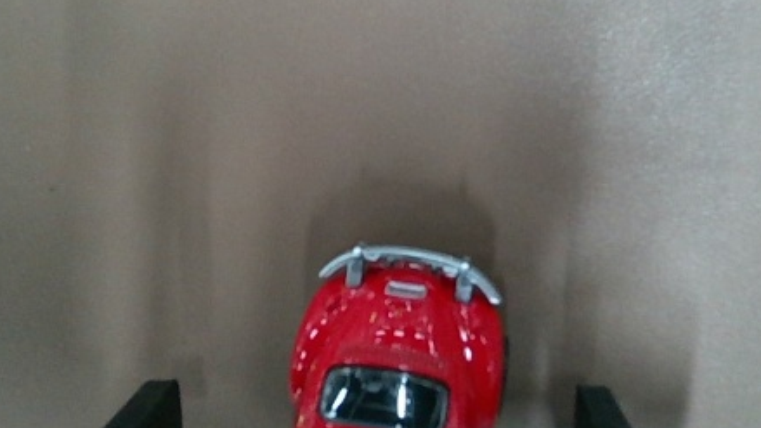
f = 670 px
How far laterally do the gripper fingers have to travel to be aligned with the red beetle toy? Right by 0.003 m
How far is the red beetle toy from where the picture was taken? About 0.122 m
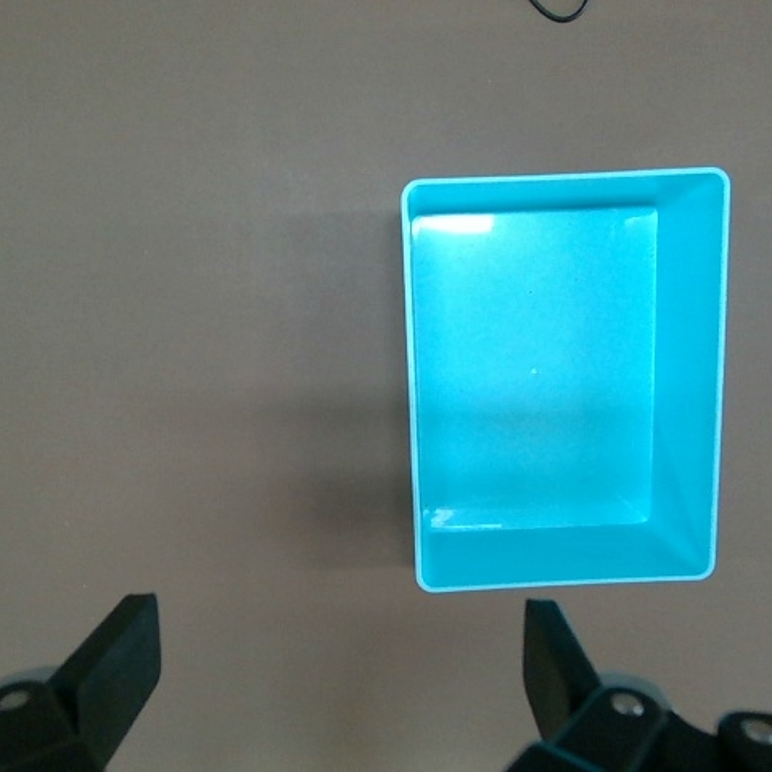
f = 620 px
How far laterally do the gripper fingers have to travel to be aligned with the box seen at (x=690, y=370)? Right by 0.261 m
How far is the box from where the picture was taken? About 0.507 m
